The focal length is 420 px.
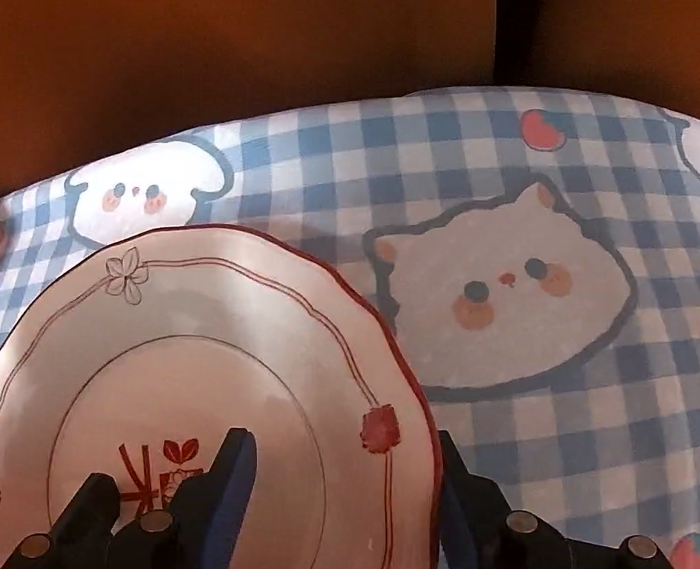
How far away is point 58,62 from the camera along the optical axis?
159 mm

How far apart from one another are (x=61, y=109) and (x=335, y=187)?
171 mm

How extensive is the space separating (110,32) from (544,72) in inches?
8.62

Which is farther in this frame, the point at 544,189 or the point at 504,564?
the point at 544,189

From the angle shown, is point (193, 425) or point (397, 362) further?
point (193, 425)

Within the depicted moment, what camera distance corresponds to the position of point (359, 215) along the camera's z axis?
0.174 m

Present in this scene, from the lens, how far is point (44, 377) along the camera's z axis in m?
0.130

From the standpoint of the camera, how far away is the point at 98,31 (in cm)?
15.0

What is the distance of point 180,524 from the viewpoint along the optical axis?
0.069 m

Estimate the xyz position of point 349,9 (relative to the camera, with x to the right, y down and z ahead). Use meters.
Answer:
(0.001, -0.122, 0.158)

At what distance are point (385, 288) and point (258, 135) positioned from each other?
0.101 m

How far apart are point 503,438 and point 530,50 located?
19.0 cm

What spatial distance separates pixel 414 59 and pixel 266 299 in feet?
0.456

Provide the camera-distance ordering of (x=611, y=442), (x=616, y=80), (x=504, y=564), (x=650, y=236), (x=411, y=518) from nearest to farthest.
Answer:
(x=504, y=564)
(x=411, y=518)
(x=611, y=442)
(x=650, y=236)
(x=616, y=80)

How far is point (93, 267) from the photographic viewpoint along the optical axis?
5.43 inches

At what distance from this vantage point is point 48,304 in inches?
5.28

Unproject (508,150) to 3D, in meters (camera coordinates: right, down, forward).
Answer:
(0.071, -0.062, 0.175)

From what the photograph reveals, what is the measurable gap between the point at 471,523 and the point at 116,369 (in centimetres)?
13.4

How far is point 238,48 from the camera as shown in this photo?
0.572 ft

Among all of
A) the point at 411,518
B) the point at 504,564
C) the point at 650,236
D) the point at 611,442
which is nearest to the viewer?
the point at 504,564

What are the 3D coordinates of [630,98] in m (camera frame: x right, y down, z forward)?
(0.157, -0.110, 0.183)

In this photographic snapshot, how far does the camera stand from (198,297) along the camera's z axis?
0.446 feet

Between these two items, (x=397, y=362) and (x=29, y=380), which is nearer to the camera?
(x=397, y=362)
